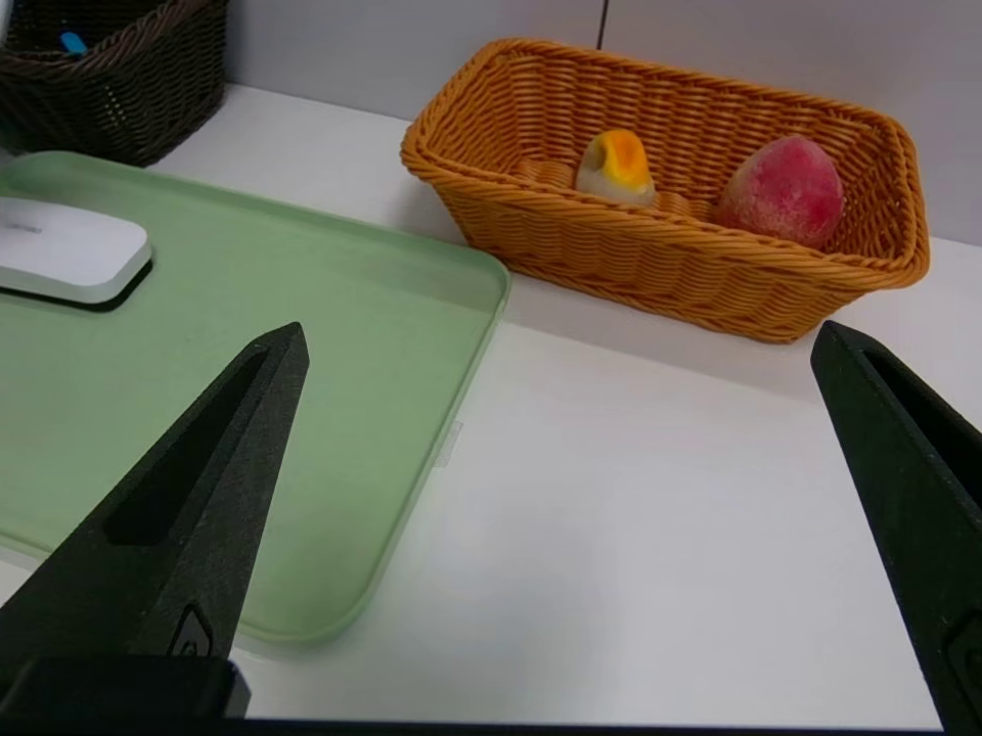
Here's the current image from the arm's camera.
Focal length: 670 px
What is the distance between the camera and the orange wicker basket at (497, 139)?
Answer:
48.7 cm
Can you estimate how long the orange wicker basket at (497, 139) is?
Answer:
29.1 cm
